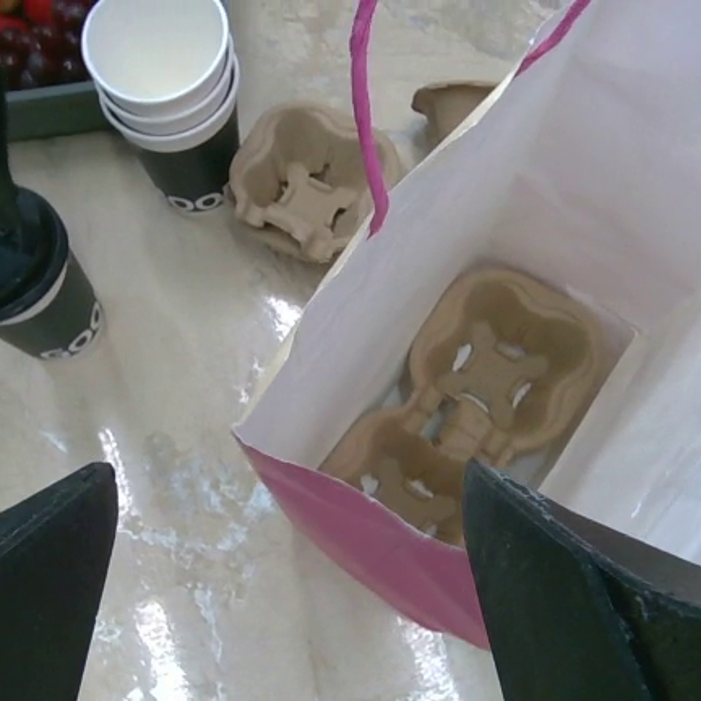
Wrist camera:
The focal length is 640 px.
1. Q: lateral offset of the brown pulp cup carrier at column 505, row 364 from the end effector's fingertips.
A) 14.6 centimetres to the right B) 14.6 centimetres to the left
A
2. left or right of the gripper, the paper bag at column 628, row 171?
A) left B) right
B
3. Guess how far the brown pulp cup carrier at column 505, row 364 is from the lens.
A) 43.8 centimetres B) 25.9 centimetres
A
